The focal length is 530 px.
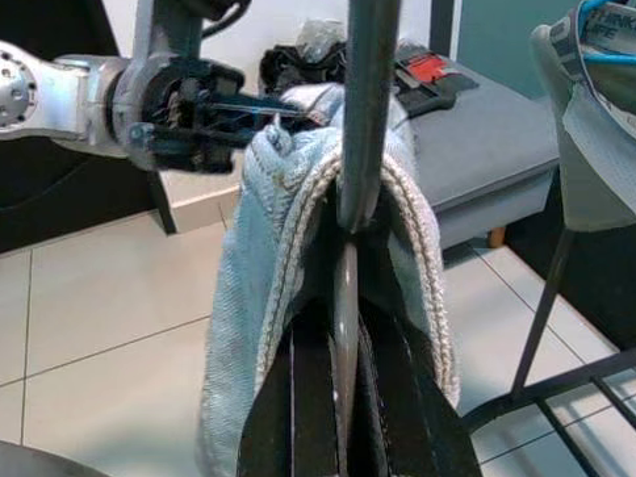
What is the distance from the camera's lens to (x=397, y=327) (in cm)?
8.4

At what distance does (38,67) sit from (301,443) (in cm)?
30.4

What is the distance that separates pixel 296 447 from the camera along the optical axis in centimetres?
6.6

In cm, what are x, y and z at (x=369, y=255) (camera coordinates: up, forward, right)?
(-0.3, 9.2, 0.9)

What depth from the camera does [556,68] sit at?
1.461 ft

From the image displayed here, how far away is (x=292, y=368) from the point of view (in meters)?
0.076

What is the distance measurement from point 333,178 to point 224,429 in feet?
0.252

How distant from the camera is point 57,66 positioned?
30.4 centimetres

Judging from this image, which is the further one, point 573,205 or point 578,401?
point 578,401

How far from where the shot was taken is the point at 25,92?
292 millimetres

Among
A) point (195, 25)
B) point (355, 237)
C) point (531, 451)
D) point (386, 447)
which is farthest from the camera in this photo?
point (531, 451)

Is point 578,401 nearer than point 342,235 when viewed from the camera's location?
No

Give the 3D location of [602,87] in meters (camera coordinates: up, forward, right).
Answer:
(0.122, 0.442, 0.229)

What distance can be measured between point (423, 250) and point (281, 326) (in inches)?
1.02

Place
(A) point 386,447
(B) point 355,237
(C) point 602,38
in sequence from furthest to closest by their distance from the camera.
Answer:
(C) point 602,38 > (B) point 355,237 > (A) point 386,447

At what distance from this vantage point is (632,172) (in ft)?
1.496

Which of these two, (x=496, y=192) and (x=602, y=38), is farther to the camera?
(x=496, y=192)

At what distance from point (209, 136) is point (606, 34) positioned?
1.109 feet

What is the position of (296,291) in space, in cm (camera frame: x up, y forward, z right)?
(-0.8, 8.6, -0.4)

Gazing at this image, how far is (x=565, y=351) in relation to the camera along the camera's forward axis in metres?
1.084

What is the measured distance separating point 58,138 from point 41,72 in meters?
0.039

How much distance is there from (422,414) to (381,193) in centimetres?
3.3

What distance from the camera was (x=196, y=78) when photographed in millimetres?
278
